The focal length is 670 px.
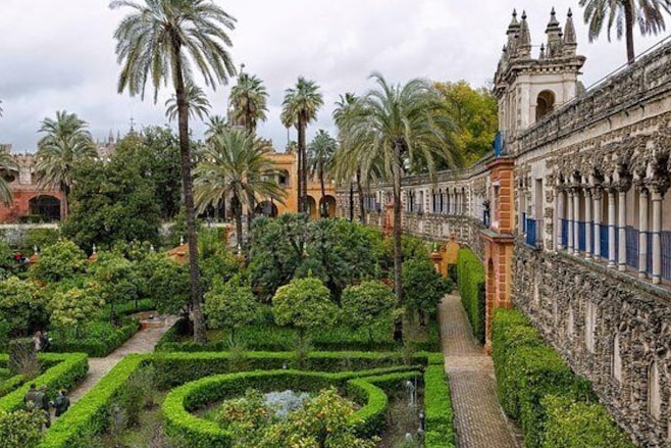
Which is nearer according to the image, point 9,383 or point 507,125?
point 9,383

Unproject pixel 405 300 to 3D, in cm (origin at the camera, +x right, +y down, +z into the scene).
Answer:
(321, 353, 3092)

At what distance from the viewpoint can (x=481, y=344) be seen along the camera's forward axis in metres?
29.5

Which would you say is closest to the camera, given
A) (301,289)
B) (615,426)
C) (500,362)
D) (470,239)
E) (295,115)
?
(615,426)

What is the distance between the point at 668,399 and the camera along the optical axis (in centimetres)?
1041

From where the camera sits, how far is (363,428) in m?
17.9

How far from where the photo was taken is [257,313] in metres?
29.1

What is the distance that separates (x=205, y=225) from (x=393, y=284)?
29.6m

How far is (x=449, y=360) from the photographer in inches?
1069

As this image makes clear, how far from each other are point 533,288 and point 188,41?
53.0ft

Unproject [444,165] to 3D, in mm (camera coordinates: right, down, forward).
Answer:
(10205, -5469, 63318)

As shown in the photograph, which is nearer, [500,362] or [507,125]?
[500,362]

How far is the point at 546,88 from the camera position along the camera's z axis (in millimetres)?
24935

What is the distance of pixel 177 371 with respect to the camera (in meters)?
23.9

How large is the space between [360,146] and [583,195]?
12.7 metres

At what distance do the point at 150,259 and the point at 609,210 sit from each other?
25.2 m

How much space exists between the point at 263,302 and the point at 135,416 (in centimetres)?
1418

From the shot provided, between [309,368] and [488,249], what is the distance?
933 cm

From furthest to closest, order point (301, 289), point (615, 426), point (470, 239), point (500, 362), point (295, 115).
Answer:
point (295, 115) > point (470, 239) > point (301, 289) > point (500, 362) > point (615, 426)

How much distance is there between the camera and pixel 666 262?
11693 millimetres

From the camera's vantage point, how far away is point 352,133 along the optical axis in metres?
28.0

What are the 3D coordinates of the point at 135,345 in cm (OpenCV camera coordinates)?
(-894, 541, 2964)
